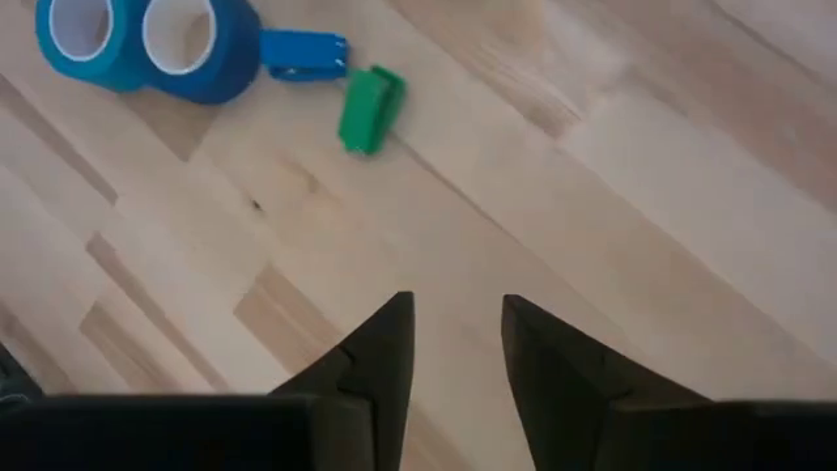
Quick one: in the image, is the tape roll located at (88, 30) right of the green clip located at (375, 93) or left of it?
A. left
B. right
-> A
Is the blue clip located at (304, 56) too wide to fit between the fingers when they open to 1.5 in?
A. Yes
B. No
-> B
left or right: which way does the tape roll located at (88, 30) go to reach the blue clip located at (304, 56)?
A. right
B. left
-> A
